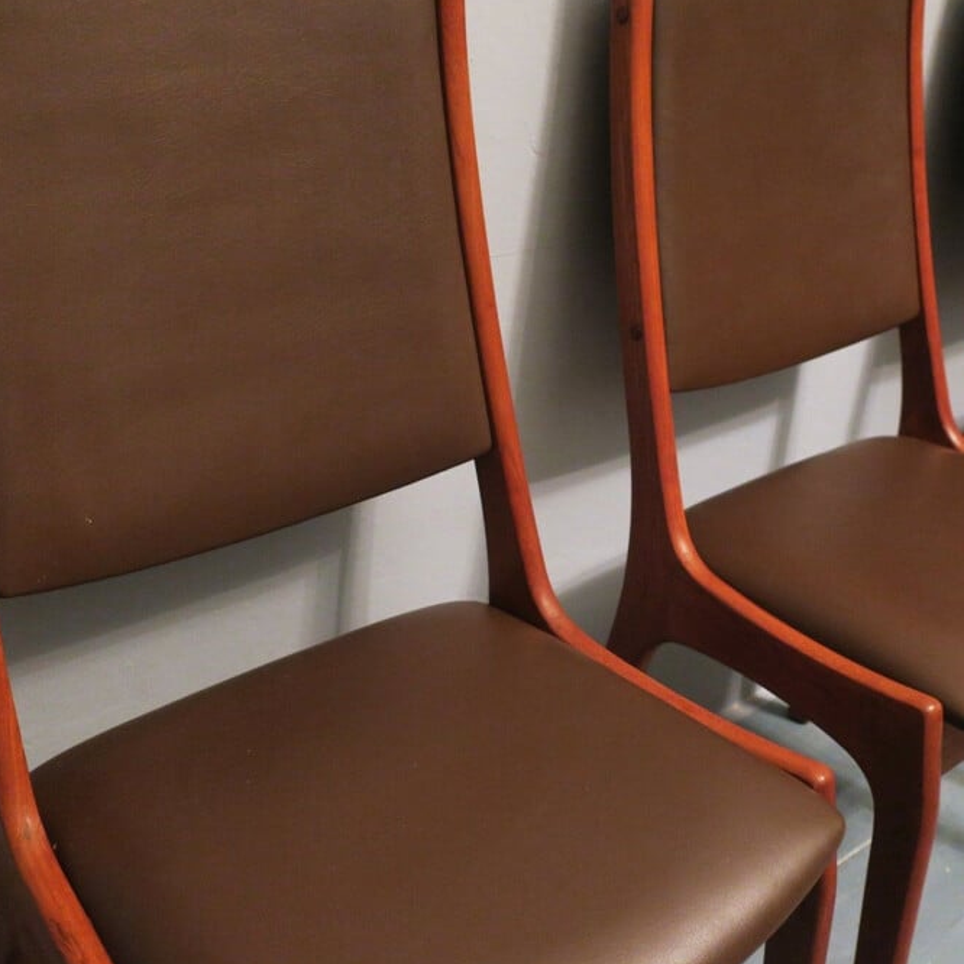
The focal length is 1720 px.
### Quick one: depth of the brown leather chair at pixel x=249, y=384?
1: 1.706 metres
2: 1.075 metres
2

### what depth is the padded backrest at pixel x=184, y=229 at
1: 1.029 metres
2: 0.674 metres
1

